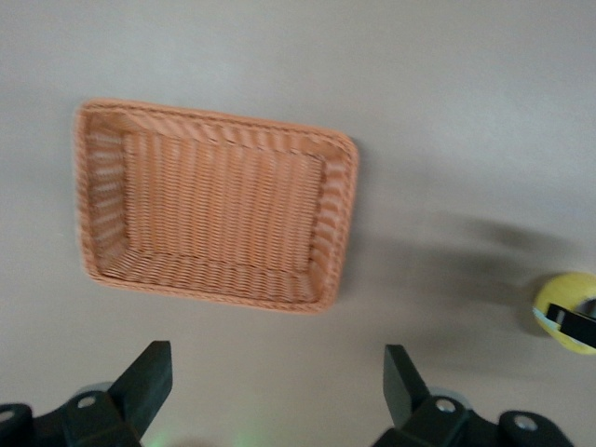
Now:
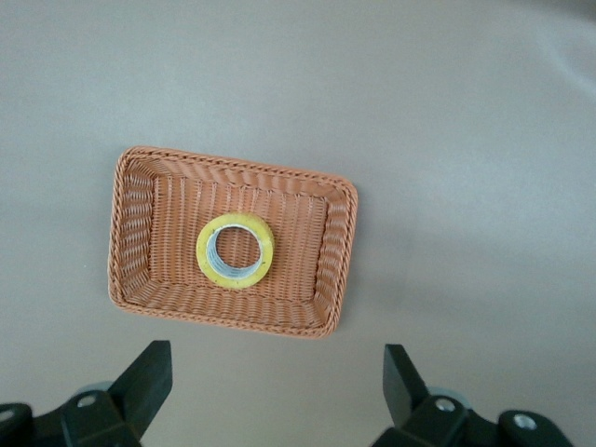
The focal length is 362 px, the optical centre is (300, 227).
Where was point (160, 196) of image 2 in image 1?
[132, 155]
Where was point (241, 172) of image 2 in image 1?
[221, 128]
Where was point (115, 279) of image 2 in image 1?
[87, 251]
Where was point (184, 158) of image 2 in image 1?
[153, 113]
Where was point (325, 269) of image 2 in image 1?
[321, 237]
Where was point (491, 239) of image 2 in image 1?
[514, 202]
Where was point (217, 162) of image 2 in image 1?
[191, 117]
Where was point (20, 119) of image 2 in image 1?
out of view
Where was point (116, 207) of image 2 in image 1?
[80, 171]
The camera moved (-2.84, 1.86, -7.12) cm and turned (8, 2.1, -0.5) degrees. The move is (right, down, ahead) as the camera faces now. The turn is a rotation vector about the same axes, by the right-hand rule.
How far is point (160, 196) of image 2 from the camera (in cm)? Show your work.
Match in image 1: (132, 155)
Lens distortion: small
With the camera's turn undone = (132, 155) rotated by (-8, -2.1, 0.5) degrees = (119, 204)
Parallax in x = 119 − 160 = -41 px
Pixels from centre = 119 − 300 = -181 px
Depth = (focal length × move right − pixels from centre × move ahead) / parallax = (362 × (-2.84) − (-181) × (-7.12)) / (-41) = (-1028.08 − 1288.72) / (-41) = -2316.8 / (-41) = 56.5 cm
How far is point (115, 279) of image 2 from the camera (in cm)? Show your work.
Match in image 1: (87, 251)
Lens distortion: small
With the camera's turn undone = (87, 251) rotated by (-8, -2.1, 0.5) degrees = (64, 302)
Parallax in x = 64 − 115 = -51 px
Pixels from centre = 64 − 300 = -236 px
Depth = (focal length × move right − pixels from centre × move ahead) / parallax = (362 × (-2.84) − (-236) × (-7.12)) / (-51) = (-1028.08 − 1680.32) / (-51) = -2708.4 / (-51) = 53.1 cm
